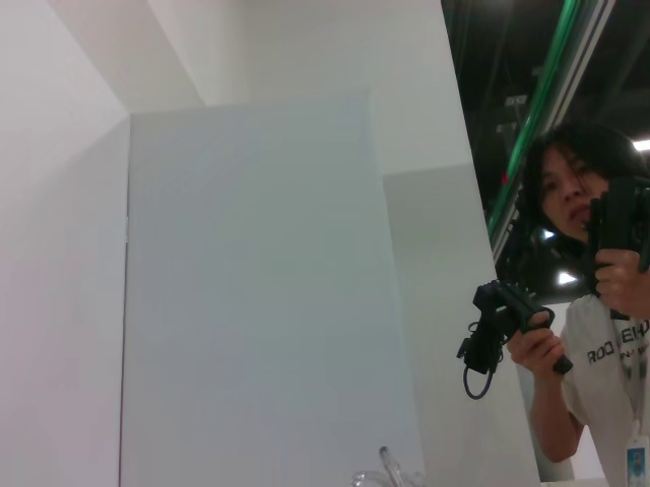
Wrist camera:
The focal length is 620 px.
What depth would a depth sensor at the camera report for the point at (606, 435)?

It's roughly 1.05 m from the lens.

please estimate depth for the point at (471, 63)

The camera is 5.32 m from the point at (471, 63).

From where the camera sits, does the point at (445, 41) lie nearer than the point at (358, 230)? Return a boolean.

false

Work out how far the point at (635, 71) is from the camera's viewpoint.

5.26 m.

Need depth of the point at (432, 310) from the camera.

About 1.93 m from the camera.

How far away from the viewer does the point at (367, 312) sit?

Its depth is about 0.86 m.

